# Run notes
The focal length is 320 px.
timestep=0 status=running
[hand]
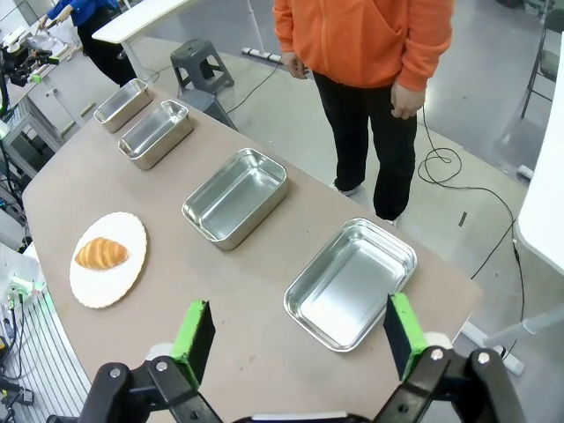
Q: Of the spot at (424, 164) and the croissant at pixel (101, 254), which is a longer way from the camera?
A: I'd go with the spot at (424, 164).
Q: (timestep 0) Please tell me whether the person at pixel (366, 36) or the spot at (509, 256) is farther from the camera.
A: The farther one is the spot at (509, 256).
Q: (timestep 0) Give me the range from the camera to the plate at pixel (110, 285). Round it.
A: The plate at pixel (110, 285) sits about 57cm away.
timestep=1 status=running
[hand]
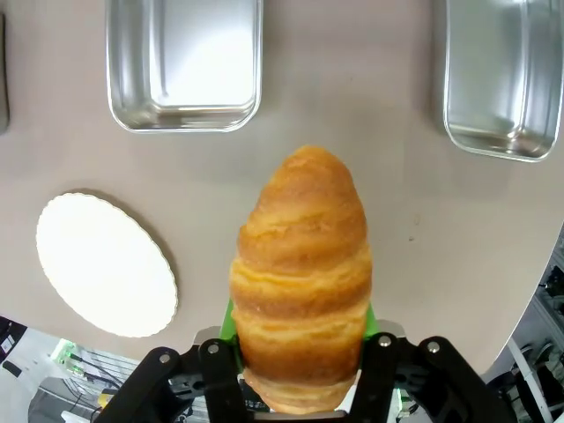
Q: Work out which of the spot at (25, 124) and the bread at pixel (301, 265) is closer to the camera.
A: The bread at pixel (301, 265), I think.
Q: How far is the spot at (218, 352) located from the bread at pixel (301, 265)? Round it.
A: About 4cm, straight-line.
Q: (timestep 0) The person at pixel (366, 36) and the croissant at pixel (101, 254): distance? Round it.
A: Estimated: 73cm.
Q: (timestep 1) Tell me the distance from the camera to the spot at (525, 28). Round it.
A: Around 20cm.
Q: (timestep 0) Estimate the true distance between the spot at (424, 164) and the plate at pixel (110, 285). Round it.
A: I'd say 157cm.
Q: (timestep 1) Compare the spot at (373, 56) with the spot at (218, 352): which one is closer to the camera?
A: The spot at (218, 352) is nearer.
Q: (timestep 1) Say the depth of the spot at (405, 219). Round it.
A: 31cm or so.
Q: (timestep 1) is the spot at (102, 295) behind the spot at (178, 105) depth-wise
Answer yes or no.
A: Yes.
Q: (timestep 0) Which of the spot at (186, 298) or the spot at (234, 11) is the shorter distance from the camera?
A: The spot at (186, 298) is closer to the camera.
